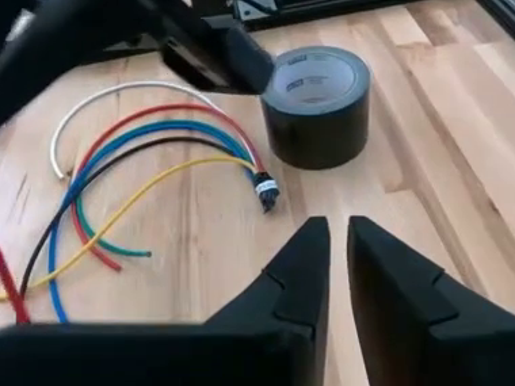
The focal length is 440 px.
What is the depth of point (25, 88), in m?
0.14
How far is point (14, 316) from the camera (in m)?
0.36
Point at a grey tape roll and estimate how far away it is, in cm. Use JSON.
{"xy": [315, 98], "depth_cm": 40.8}
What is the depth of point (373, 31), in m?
0.59
